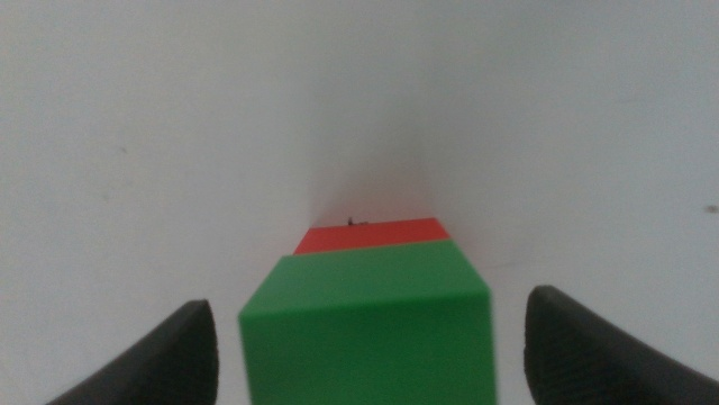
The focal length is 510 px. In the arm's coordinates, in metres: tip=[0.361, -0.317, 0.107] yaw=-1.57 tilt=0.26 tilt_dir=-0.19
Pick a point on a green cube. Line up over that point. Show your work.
Green cube: at (371, 326)
Where the gripper would land: (376, 334)
Error right in the picture ~ -0.003 m
Error up in the picture ~ 0.009 m
Picture right, in the arm's axes = (cos(yaw), sin(yaw)) = (cos(-1.57), sin(-1.57)) = (0.001, -1.000)
Picture up, in the arm's axes = (-sin(yaw), cos(yaw)) = (1.000, 0.001)
Move = error right * picture right + error up * picture up = -0.003 * (0.001, -1.000) + 0.009 * (1.000, 0.001) = (0.009, 0.003) m
Goal = tip + move = (0.361, -0.317) + (0.009, 0.003) = (0.370, -0.314) m
Length of the move = sqrt(0.009**2 + 0.003**2) = 0.009 m
Lined up to begin with (within 0.02 m)? 0.009 < 0.02, so yes
